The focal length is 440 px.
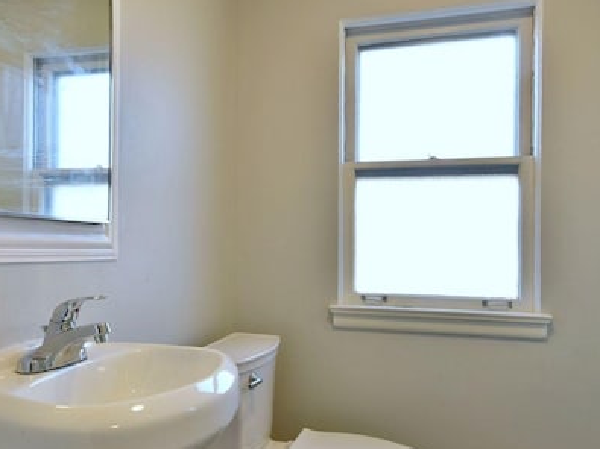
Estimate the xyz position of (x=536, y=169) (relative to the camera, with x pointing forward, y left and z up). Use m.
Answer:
(1.66, -0.85, 0.20)

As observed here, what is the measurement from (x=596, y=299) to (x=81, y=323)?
5.41 feet

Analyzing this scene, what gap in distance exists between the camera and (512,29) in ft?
5.71

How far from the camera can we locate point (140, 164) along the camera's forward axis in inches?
49.8

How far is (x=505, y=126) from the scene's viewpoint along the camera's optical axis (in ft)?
5.71

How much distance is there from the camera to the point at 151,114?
1.33 metres

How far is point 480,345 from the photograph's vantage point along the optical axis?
5.44 feet

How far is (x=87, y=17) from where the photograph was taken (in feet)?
3.43

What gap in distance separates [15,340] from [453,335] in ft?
4.69

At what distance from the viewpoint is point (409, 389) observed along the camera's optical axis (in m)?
1.71

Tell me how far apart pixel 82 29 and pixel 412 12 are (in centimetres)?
124

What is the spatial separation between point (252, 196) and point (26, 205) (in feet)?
3.60

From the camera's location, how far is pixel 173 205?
1.44 m

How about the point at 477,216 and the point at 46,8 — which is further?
the point at 477,216

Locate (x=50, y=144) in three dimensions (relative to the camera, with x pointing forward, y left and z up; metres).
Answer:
(0.94, 0.54, 0.17)

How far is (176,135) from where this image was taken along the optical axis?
148 centimetres

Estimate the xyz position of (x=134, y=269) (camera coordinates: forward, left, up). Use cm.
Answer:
(121, 47, -13)

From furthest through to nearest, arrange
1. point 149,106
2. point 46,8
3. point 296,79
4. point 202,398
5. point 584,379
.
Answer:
point 296,79 → point 584,379 → point 149,106 → point 46,8 → point 202,398

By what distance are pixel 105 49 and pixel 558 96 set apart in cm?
150

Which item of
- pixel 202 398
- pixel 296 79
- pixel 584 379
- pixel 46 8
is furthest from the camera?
pixel 296 79

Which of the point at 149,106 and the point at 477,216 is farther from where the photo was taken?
the point at 477,216

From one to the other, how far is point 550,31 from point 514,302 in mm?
978
